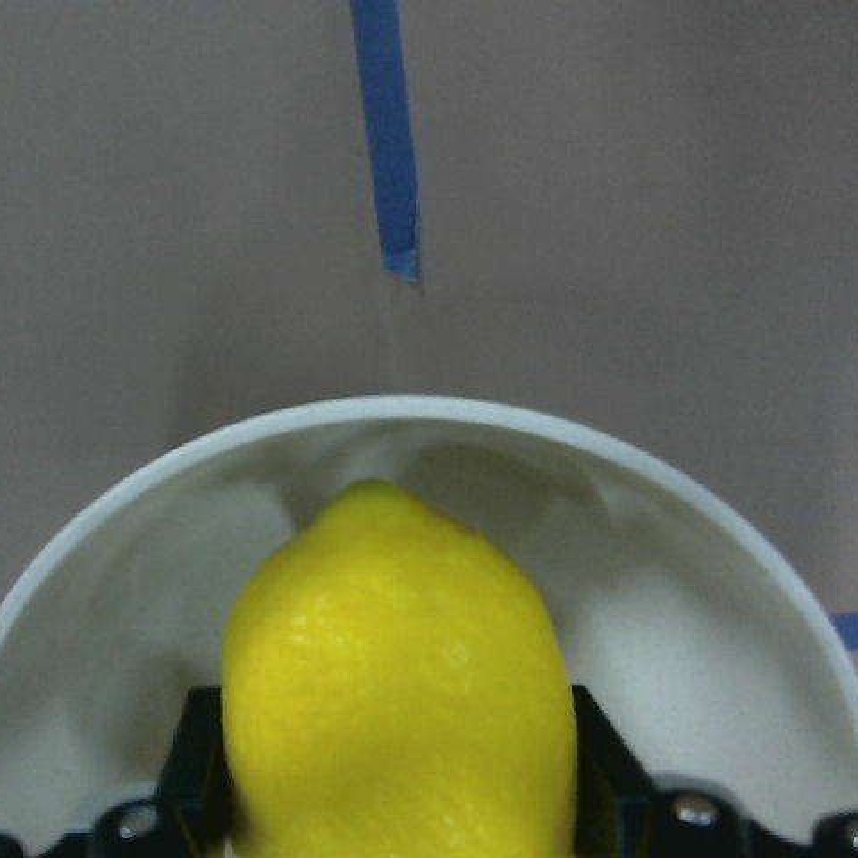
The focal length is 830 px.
What is the two-direction offset between the gripper axis and the bowl seen at (x=106, y=538), in mm? Answer: left: 57 mm; up: 34 mm
What about the lemon seen at (x=394, y=678), within 60 mm of the jaw tips? (yes/no) Answer: yes
